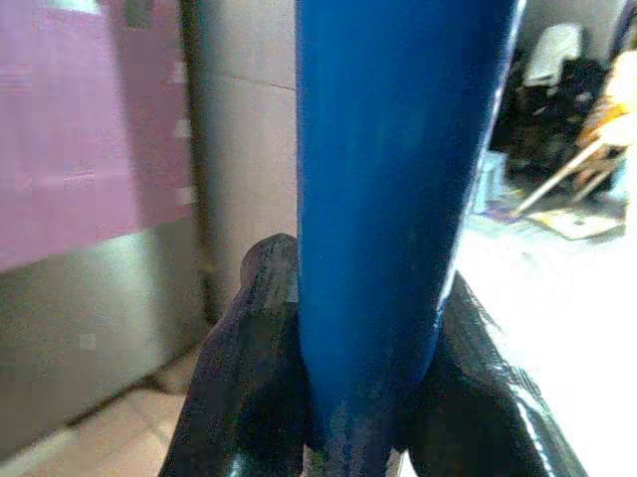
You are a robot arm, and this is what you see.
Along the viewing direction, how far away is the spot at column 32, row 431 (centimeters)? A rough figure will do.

77

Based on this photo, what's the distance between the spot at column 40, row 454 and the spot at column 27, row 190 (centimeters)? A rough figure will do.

55

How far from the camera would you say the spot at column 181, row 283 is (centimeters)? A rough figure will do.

93

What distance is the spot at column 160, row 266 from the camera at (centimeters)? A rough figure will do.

87

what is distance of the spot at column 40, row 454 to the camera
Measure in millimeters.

808

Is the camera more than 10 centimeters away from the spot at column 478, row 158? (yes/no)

no

